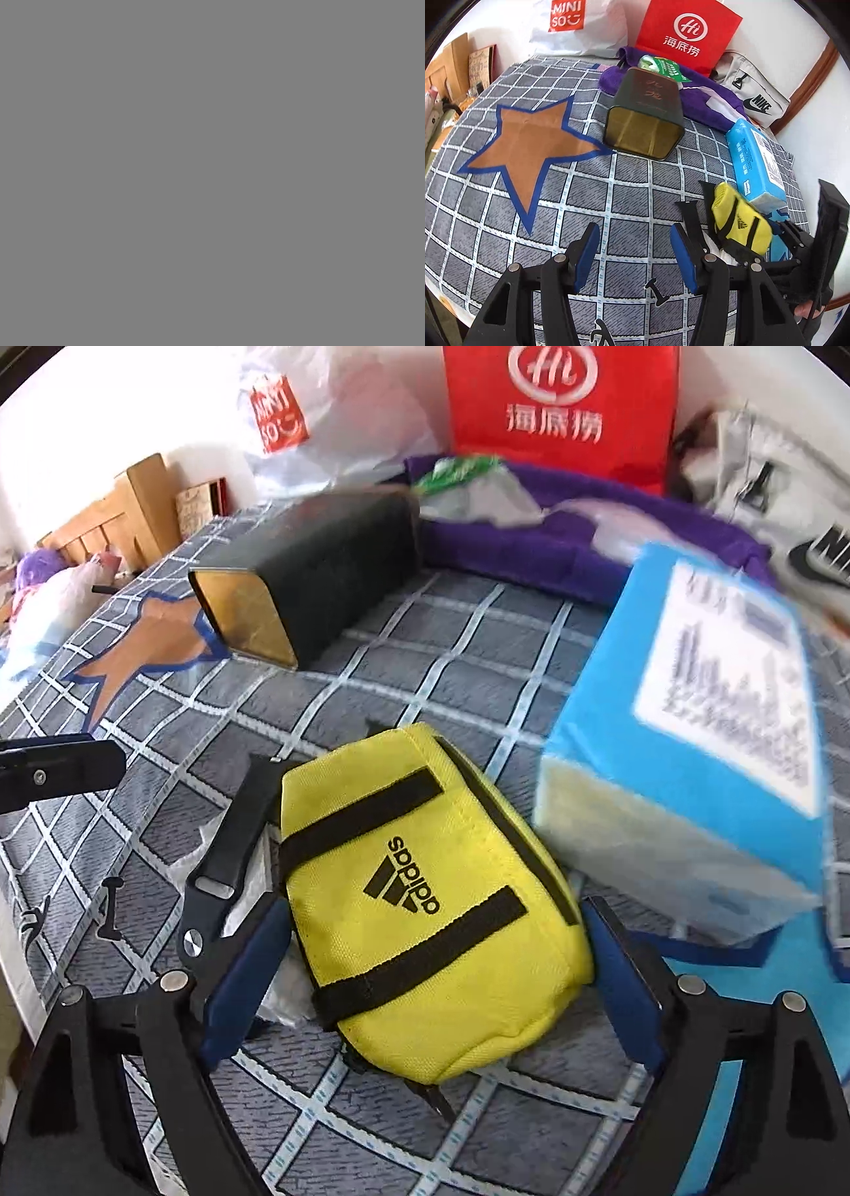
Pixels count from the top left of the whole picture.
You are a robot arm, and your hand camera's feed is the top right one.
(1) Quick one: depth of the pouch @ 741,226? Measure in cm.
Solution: Close to 17.1 centimetres.
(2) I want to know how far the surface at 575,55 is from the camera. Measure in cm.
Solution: About 27.7 centimetres from the camera.
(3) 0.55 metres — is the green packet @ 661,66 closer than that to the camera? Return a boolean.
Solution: true
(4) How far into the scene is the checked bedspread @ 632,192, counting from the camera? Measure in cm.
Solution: Looks like 17.0 centimetres.
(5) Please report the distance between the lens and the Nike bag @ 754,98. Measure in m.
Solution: The camera is 0.356 metres from the Nike bag @ 754,98.
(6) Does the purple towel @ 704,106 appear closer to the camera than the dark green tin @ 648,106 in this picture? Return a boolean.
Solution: false
